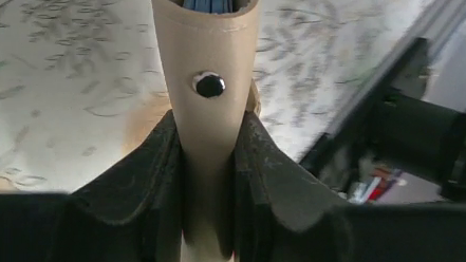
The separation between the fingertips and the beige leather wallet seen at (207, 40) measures 6.6 cm.
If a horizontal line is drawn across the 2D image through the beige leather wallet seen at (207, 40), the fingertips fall below it.
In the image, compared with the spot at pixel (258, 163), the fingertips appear higher.
